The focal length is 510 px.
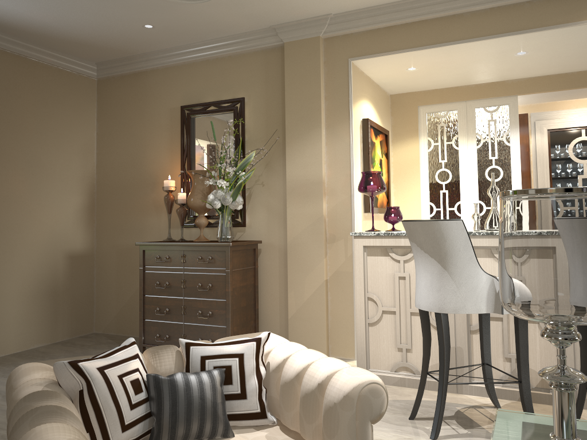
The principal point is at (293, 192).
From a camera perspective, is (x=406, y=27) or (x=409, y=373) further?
(x=406, y=27)

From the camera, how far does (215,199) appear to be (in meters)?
3.47

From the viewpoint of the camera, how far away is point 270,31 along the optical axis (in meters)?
3.80

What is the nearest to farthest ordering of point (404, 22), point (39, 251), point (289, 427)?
point (289, 427) < point (404, 22) < point (39, 251)

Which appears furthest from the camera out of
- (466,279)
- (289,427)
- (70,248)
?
(70,248)

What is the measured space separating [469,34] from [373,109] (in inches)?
39.5

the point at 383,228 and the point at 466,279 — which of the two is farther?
the point at 383,228

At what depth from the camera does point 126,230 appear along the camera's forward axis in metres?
4.36

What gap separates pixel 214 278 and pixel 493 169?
2.41m

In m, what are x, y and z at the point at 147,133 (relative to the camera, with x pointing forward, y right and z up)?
(4.32, -1.24, 0.50)

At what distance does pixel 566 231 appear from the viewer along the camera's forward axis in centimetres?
104

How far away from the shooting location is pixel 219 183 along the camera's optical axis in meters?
3.48

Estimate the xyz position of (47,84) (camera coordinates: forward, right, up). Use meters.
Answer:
(4.13, -2.00, 0.88)

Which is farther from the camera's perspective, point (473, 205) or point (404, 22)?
point (473, 205)

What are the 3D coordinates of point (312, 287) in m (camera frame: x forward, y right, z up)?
(3.54, 0.13, -0.66)

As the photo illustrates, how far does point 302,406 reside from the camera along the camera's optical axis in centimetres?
136

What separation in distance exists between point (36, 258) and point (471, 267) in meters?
3.31

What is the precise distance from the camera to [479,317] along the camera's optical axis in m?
2.54

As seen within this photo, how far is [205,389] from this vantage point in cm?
136

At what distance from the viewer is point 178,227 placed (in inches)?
163

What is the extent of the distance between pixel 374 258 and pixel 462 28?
1.58m

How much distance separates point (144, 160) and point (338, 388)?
3.44 metres

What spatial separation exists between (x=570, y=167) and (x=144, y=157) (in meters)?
4.26
